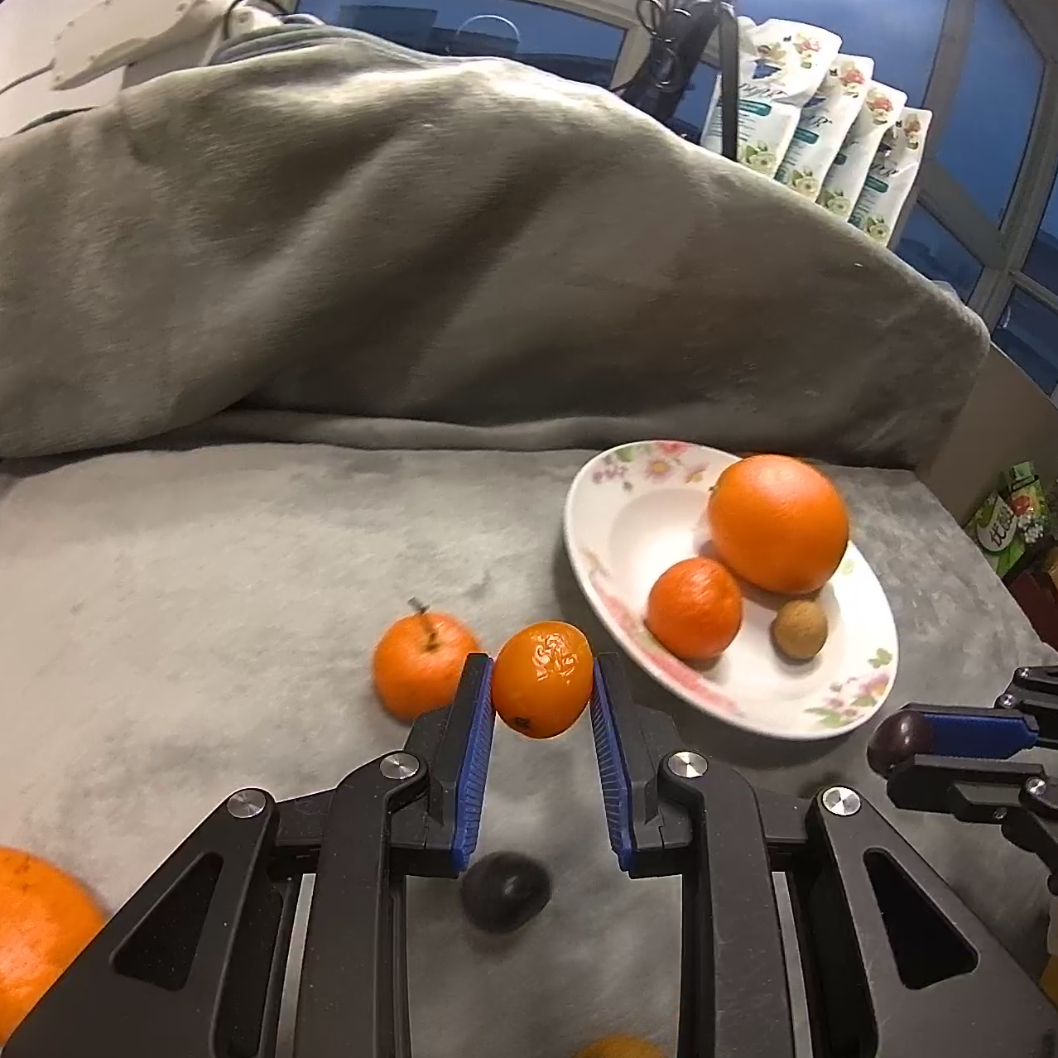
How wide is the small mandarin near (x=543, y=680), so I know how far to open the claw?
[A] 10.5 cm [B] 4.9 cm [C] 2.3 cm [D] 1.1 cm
C
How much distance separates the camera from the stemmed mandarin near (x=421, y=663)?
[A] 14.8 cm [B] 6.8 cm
A
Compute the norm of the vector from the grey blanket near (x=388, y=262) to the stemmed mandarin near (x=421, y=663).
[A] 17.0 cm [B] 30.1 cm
A
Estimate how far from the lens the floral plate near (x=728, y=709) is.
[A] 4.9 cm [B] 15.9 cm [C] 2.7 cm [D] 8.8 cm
B
